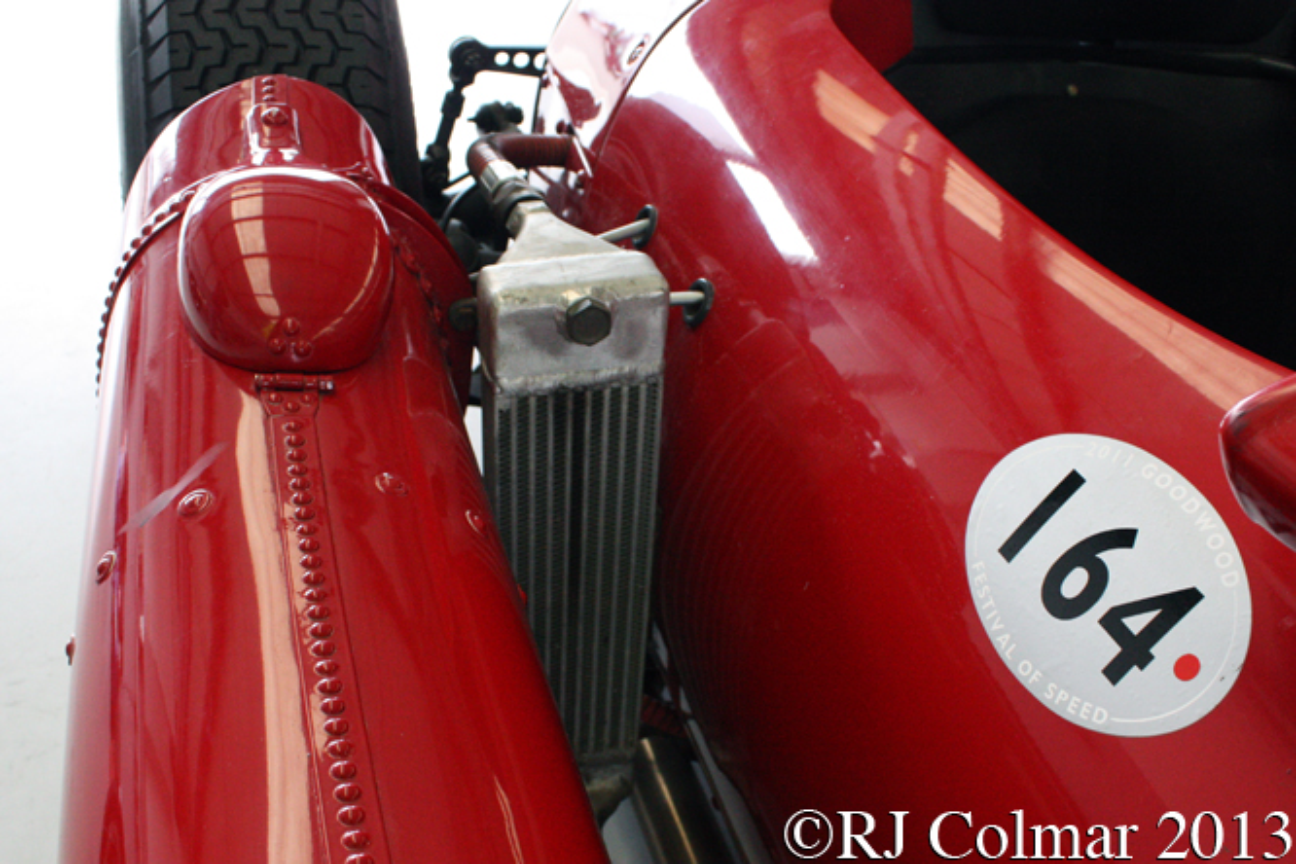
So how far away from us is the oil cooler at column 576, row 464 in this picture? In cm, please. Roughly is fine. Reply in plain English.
As far as I can tell, the oil cooler at column 576, row 464 is 130 cm from the camera.
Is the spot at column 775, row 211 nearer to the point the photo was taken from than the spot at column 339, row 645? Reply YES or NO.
NO
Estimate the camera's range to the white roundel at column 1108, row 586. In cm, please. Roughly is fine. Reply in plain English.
The z-distance from the camera to the white roundel at column 1108, row 586 is 105 cm.
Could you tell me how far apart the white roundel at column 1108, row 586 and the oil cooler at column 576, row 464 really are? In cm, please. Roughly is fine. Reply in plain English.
The actual distance between the white roundel at column 1108, row 586 and the oil cooler at column 576, row 464 is close to 43 cm.
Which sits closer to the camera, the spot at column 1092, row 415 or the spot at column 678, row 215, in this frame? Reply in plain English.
From the camera's viewpoint, the closer of the spot at column 1092, row 415 and the spot at column 678, row 215 is the spot at column 1092, row 415.
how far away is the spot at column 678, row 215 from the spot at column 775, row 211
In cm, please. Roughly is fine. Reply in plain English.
Taking depth into account, the spot at column 775, row 211 and the spot at column 678, row 215 are 13 cm apart.
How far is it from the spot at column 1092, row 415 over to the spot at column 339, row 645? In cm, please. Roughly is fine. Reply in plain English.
The straight-line distance between the spot at column 1092, row 415 and the spot at column 339, row 645 is 49 cm.
